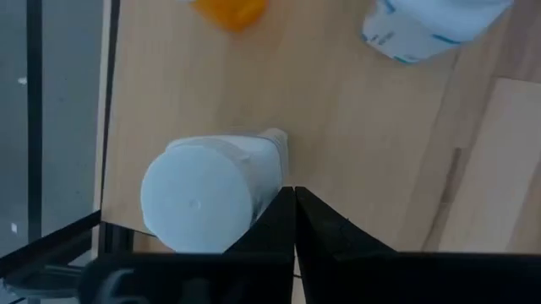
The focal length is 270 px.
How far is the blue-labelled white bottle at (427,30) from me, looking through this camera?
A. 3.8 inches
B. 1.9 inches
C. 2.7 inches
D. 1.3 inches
A.
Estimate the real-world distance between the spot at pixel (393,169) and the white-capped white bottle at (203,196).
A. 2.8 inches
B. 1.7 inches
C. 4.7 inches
C.
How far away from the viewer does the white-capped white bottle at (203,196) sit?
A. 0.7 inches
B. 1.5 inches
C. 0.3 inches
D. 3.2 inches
D.
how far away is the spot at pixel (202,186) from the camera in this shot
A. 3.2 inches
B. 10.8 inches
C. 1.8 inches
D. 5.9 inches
A.
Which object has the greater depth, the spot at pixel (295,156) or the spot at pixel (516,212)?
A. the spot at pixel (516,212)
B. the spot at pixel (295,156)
A.
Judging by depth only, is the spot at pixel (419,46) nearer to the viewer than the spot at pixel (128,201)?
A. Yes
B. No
A.
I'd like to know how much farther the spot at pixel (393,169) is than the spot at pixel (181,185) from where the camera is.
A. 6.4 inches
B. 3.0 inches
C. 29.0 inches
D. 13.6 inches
B.
